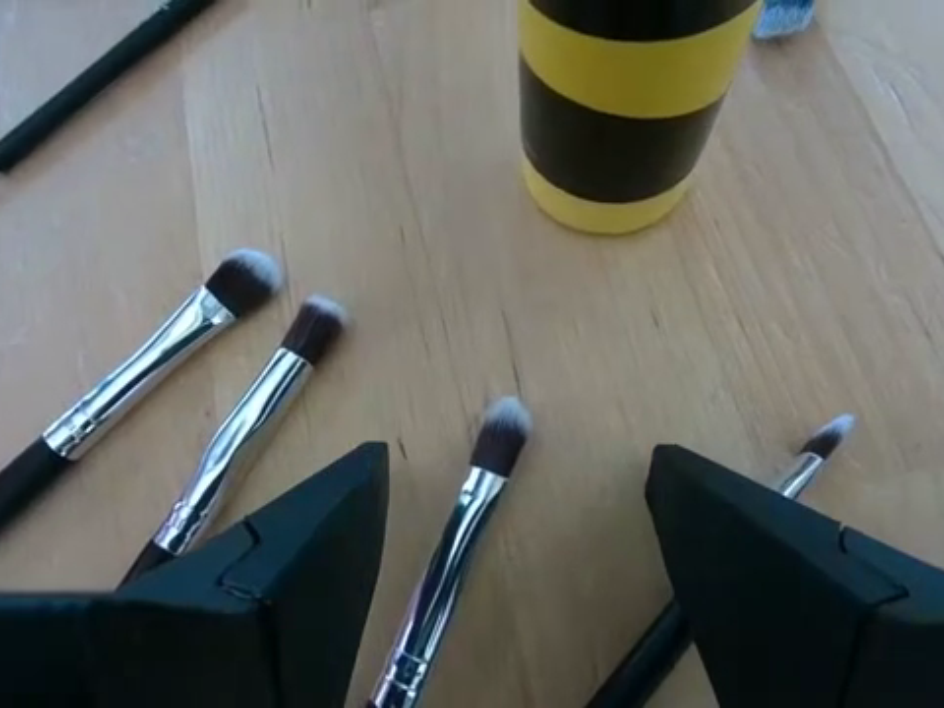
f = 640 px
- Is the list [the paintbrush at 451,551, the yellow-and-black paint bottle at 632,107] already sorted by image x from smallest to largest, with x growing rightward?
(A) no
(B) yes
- (B) yes
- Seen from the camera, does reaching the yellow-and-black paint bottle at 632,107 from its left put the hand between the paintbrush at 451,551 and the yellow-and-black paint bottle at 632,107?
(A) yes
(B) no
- (A) yes
